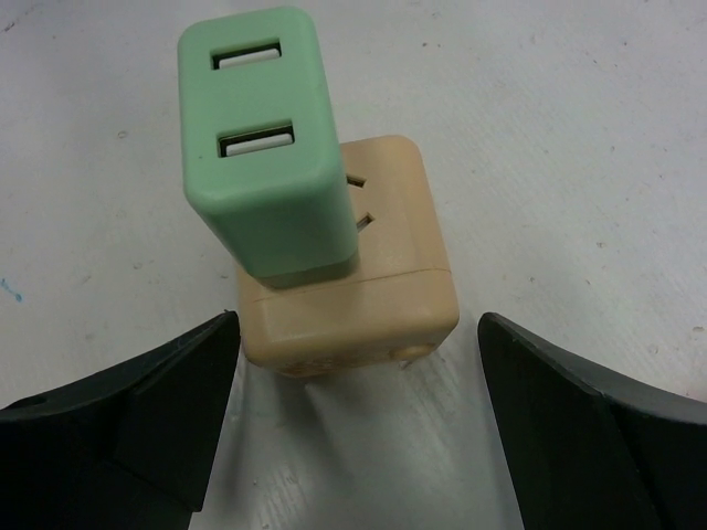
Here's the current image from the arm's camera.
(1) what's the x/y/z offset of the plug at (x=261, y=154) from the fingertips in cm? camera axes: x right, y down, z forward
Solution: (-1.5, -3.6, -8.1)
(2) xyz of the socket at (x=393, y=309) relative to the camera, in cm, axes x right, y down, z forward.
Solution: (0.8, 0.9, 10.6)
